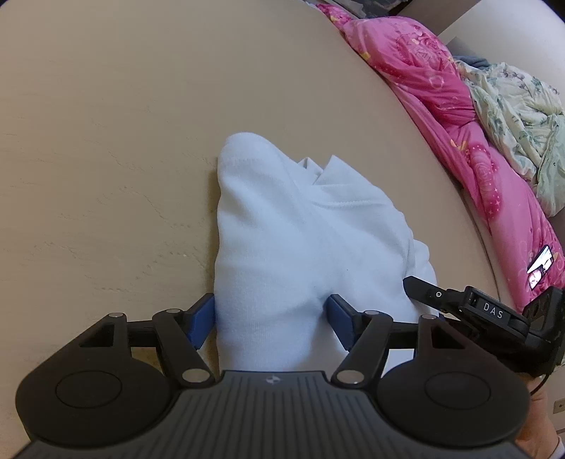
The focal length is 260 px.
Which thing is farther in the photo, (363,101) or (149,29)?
(363,101)

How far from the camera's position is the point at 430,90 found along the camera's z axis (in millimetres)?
724

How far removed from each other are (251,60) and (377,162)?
26.0cm

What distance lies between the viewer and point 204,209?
185 millimetres

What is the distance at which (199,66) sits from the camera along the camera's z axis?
264 millimetres

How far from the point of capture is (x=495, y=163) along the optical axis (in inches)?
25.88

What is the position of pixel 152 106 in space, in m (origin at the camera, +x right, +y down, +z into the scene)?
(-0.117, -0.119, 0.203)

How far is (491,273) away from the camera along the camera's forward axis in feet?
2.095

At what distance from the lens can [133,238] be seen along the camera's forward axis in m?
0.148

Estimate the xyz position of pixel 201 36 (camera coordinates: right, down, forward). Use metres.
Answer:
(-0.115, -0.299, 0.302)

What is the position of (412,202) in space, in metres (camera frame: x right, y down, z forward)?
(0.238, -0.056, 0.419)

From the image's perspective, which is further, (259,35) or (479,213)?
(479,213)

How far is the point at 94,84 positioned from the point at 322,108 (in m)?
0.323

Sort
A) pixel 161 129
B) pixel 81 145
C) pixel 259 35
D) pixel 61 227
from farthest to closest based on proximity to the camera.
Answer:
pixel 259 35, pixel 161 129, pixel 81 145, pixel 61 227

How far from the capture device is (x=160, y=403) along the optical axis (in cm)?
4.7

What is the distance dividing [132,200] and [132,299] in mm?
66

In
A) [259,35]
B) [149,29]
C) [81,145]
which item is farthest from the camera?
[259,35]

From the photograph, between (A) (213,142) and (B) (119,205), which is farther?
(A) (213,142)

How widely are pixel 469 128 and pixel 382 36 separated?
0.492m

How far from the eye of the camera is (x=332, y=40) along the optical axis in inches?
27.88

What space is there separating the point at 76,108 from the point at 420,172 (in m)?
0.632

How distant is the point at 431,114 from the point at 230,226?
0.980m

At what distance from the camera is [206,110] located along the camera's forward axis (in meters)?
0.238
